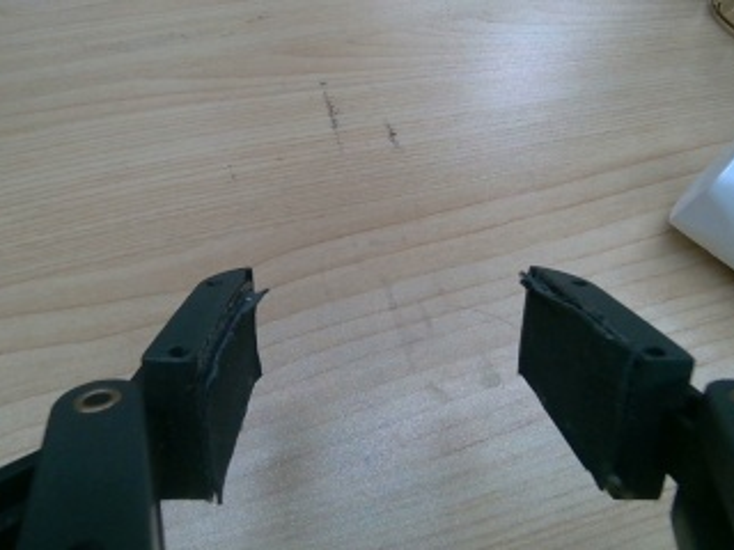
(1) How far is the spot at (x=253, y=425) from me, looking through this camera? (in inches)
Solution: About 5.4 inches.
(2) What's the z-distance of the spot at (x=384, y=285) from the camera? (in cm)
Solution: About 16.1 centimetres.
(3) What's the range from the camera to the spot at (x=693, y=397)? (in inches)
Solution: About 2.8 inches.
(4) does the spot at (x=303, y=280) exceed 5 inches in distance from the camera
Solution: Yes.
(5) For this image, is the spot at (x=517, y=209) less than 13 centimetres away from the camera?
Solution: No.
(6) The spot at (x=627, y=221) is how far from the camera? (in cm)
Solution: About 17.6 centimetres.
